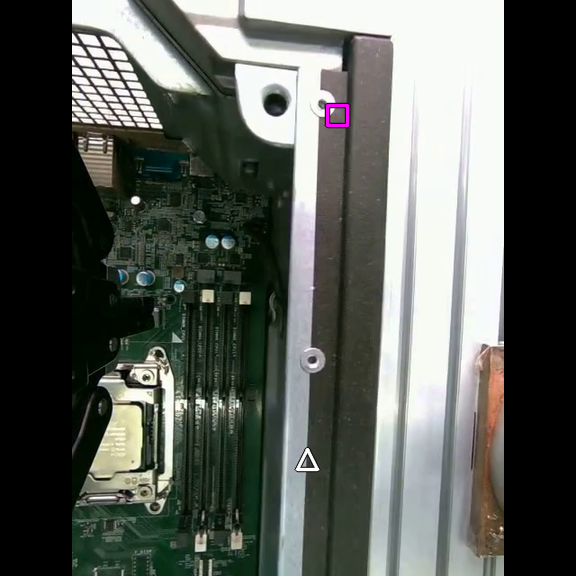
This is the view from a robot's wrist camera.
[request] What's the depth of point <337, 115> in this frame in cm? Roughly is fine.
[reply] The depth is 7 centimetres.
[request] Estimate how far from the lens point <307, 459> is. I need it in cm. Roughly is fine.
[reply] Roughly 7 centimetres.
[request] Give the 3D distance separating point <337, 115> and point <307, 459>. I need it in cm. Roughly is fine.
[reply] They're about 7 centimetres apart.
